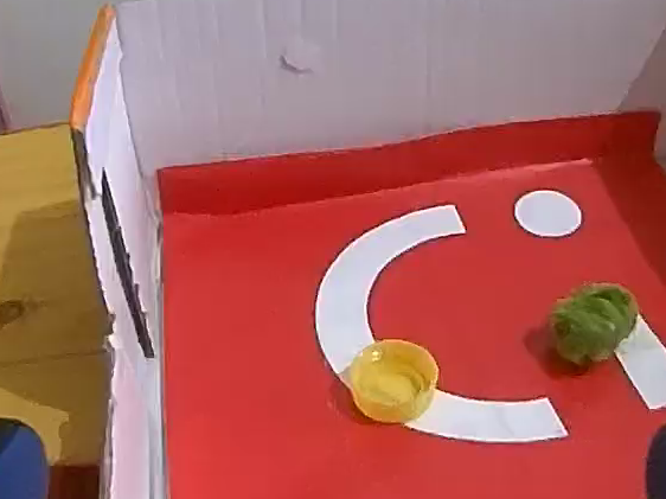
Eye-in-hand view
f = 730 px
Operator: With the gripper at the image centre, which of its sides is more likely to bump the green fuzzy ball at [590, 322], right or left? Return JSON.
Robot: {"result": "right"}
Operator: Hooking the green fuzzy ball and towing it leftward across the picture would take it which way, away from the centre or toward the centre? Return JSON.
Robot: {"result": "toward the centre"}
